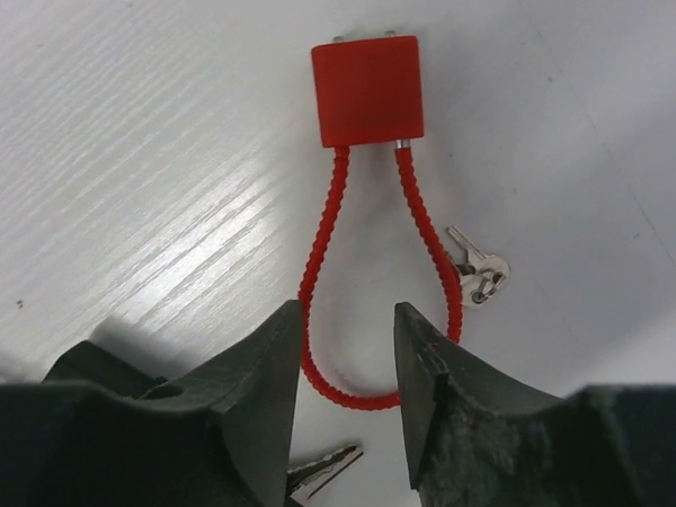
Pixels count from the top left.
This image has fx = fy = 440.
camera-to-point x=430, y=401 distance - 0.080 m
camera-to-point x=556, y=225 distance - 0.164 m
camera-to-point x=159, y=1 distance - 0.143 m
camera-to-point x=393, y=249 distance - 0.166 m
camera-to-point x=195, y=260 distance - 0.166 m
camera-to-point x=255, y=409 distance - 0.077 m
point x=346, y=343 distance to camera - 0.176 m
